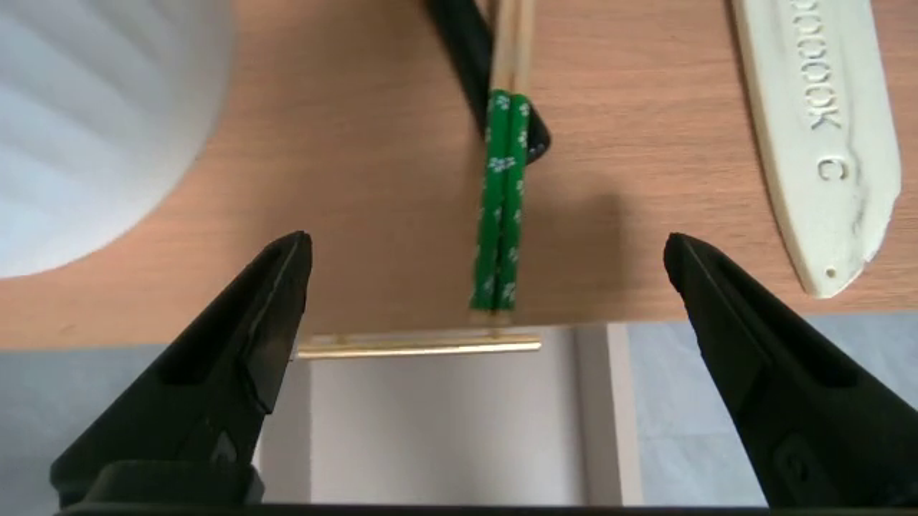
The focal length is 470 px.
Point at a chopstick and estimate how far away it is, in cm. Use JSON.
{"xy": [508, 102], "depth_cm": 18.0}
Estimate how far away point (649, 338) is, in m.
0.92
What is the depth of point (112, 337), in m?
0.18
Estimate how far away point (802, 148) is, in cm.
17.4
